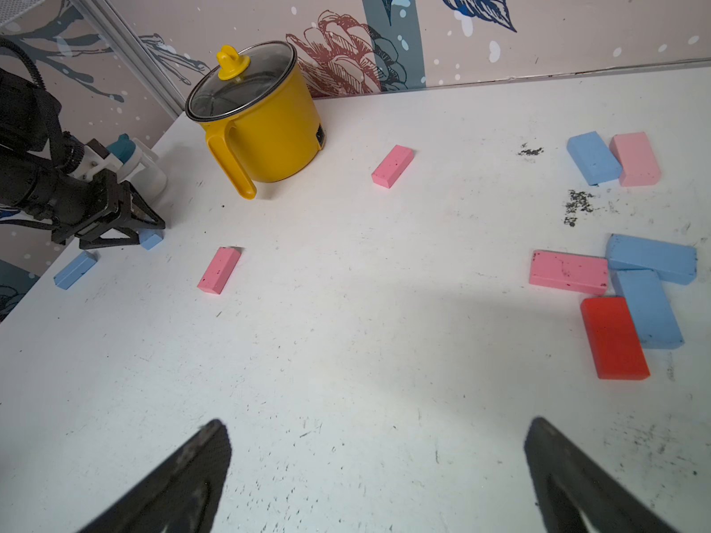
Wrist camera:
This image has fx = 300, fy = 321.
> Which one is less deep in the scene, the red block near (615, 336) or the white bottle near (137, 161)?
Of the red block near (615, 336) and the white bottle near (137, 161), the one in front from the camera's view is the red block.
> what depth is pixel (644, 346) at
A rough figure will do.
The z-distance from the camera to pixel (644, 346) is 22 cm.
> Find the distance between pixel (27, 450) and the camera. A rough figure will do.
The distance from the camera to pixel (27, 450) is 39 cm.
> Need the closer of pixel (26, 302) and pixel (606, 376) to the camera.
Between pixel (26, 302) and pixel (606, 376), the one closer to the camera is pixel (606, 376).
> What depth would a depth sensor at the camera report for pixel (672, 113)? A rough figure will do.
From where the picture was taken, pixel (672, 113) is about 32 cm away.
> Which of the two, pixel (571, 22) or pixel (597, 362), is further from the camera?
Measured from the camera, the farther of pixel (571, 22) and pixel (597, 362) is pixel (571, 22).
